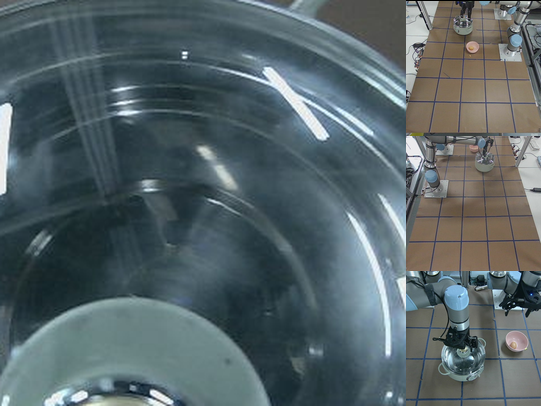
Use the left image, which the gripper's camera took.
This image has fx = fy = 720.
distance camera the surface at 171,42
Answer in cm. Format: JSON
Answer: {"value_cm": 21.8}
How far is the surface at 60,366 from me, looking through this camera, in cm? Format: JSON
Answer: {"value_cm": 17.0}
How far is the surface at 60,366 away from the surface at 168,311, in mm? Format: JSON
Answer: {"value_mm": 28}
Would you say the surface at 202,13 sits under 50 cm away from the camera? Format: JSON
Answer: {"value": true}
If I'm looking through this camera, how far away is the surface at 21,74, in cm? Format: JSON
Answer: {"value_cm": 22.3}
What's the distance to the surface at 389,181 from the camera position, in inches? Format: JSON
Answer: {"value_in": 8.9}
